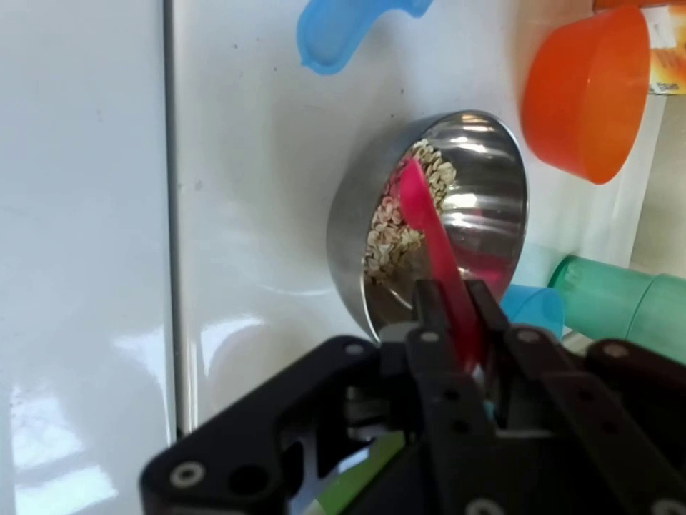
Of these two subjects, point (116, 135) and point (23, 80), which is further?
point (116, 135)

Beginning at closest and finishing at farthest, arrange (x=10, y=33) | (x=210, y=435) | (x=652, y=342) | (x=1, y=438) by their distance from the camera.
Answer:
(x=210, y=435)
(x=10, y=33)
(x=1, y=438)
(x=652, y=342)

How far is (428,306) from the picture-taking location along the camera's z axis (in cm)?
14.7

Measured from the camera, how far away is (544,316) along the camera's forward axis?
1.315ft

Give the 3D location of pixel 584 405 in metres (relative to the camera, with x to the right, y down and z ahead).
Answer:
(0.044, 0.027, 0.094)

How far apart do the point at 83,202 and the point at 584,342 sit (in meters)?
0.568

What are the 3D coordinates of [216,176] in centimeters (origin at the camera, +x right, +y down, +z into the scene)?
(-5.3, -3.4, 22.3)

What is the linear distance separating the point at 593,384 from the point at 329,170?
185mm

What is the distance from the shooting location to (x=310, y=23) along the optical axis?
18.4cm

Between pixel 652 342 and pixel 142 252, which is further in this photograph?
pixel 652 342

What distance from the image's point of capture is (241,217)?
0.776 feet

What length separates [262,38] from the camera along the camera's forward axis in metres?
0.220

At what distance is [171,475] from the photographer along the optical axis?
0.084 m

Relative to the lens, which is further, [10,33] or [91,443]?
[91,443]

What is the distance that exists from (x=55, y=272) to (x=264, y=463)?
0.452ft

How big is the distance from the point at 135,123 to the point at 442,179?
15.5 centimetres

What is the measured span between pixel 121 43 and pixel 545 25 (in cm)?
29.4

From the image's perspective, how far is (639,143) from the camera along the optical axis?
566 millimetres

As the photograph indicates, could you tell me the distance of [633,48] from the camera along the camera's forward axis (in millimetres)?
377

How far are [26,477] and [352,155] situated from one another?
197mm

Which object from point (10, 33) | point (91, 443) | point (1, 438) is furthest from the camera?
point (91, 443)

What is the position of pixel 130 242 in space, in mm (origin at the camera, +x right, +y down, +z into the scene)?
(-83, -6, 206)

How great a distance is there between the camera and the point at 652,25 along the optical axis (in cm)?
39.7
